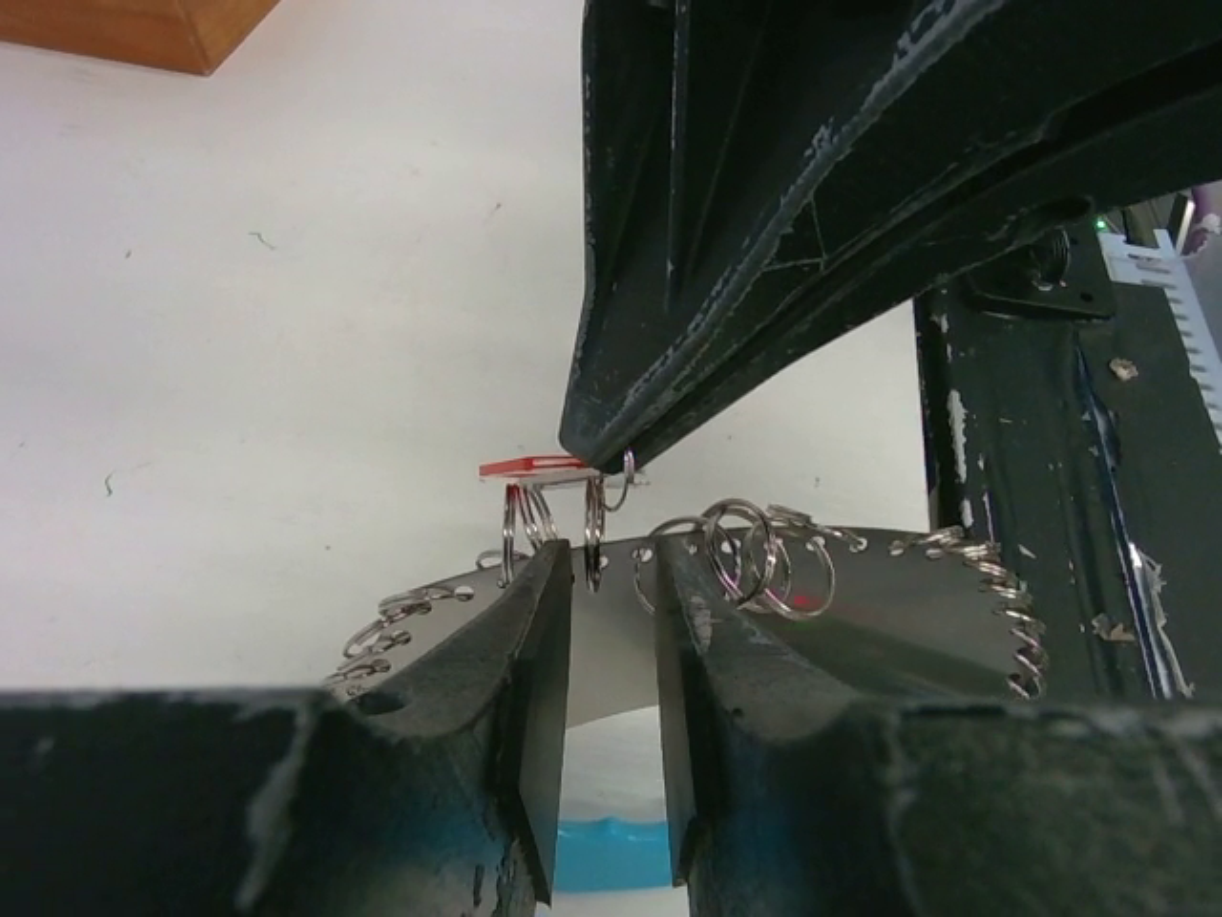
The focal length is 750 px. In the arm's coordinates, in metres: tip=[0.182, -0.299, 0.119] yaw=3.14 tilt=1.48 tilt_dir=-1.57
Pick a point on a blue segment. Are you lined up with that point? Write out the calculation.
Blue segment: at (608, 854)
Spot straight below the gripper: (610, 553)
Gap right in the picture ≈ 0.000 m
Gap up in the picture ≈ -0.043 m
Picture right, in the arm's axes = (cos(yaw), sin(yaw)) = (cos(3.14), sin(3.14)) = (-1.000, 0.002)
Picture up, in the arm's axes = (-sin(yaw), cos(yaw)) = (-0.002, -1.000)
Move = gap right × picture right + gap up × picture up = 0.000 × (-1.000, 0.002) + (-0.043) × (-0.002, -1.000) = (0.000, 0.043) m
Goal = tip + move = (0.182, -0.299) + (0.000, 0.043) = (0.182, -0.256) m
Distance to move = √(0.000² + 0.043²) = 0.043 m
Lined up (within 0.02 m)? 0.043 ≥ 0.02, so no
